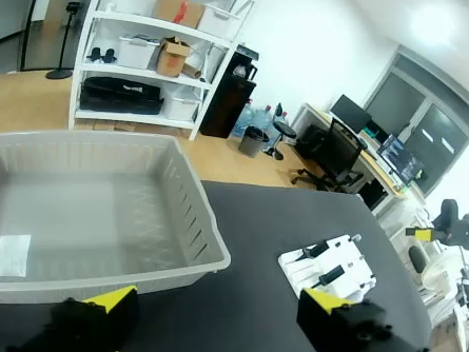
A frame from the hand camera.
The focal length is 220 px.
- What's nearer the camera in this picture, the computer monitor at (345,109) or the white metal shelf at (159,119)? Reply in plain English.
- In the comparison between the computer monitor at (345,109) and the white metal shelf at (159,119), the closer to the camera is the white metal shelf.
